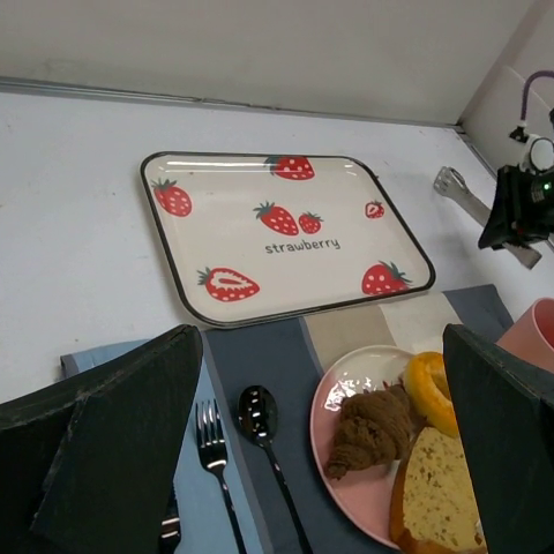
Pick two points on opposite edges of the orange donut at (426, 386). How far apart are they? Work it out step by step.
Real size ≈ 8.0 cm
Edge pixels: (419, 353), (436, 429)
Size in pixels = √((436 - 419)² + (429 - 353)²) = 78 px
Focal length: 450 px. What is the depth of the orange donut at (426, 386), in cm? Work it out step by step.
Depth = focal length × real size / size in pixels = 450 × 8.0 / 78 = 46.2 cm
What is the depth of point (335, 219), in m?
0.64
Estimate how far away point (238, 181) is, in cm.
60.8
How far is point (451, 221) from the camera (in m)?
0.76
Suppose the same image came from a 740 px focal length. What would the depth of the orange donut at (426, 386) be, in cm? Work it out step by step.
Depth = focal length × real size / size in pixels = 740 × 8.0 / 78 = 75.9 cm
